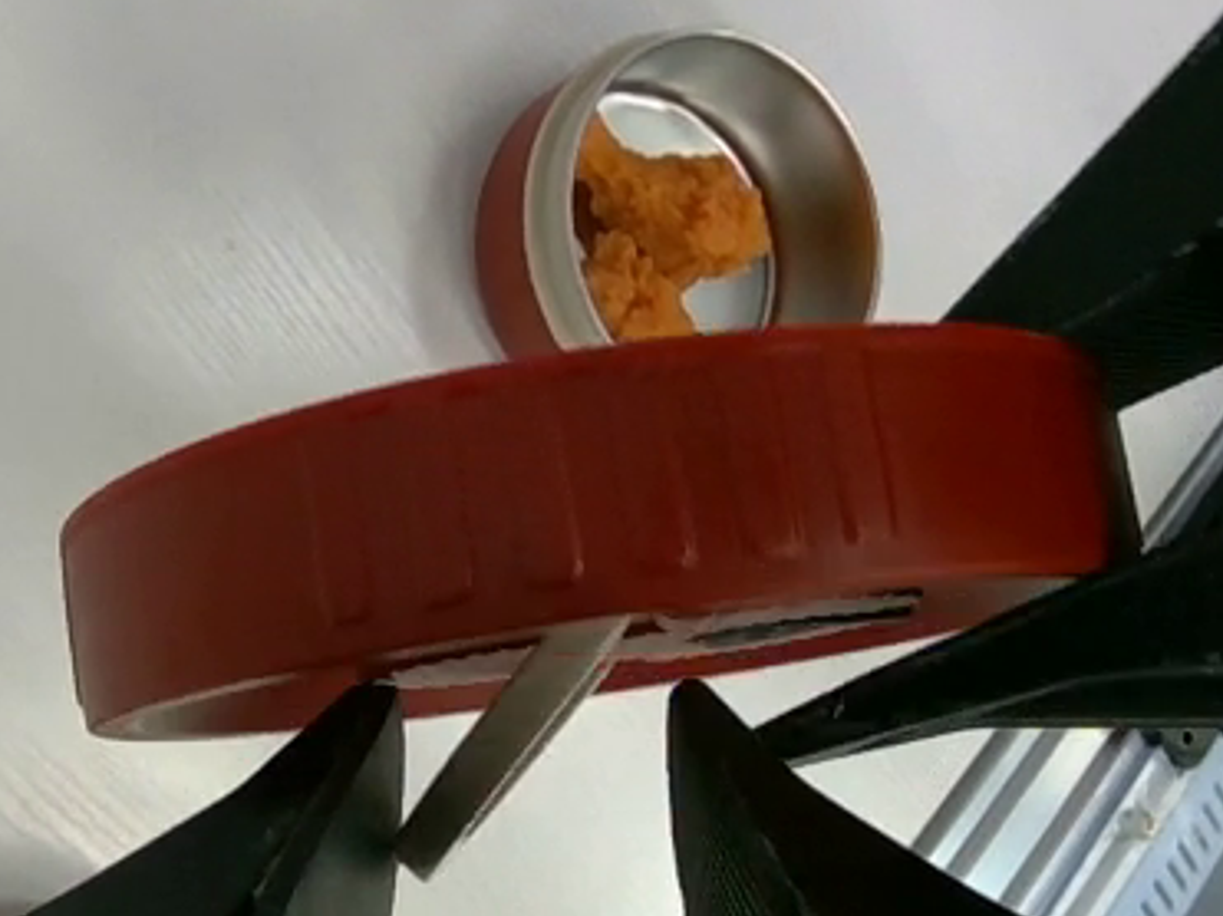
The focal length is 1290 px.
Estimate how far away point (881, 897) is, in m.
0.084
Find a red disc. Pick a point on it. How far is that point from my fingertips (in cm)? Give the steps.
Where the fingertips would meet: pixel (526, 715), depth ≈ 14.9 cm
Red disc: pixel (782, 495), depth ≈ 9.6 cm
Forward = object depth - fingertip depth = 9.6 - 14.9 = -5.3 cm
Right of the fingertips ≈ 1.9 cm
Down from the fingertips ≈ -2.3 cm
Distance = sqrt(forward^2 + right^2 + down^2) = sqrt((-5.3)^2 + 1.9^2 + (-2.3)^2) = 6.1 cm
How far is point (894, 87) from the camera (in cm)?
45.5
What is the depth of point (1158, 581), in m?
0.108
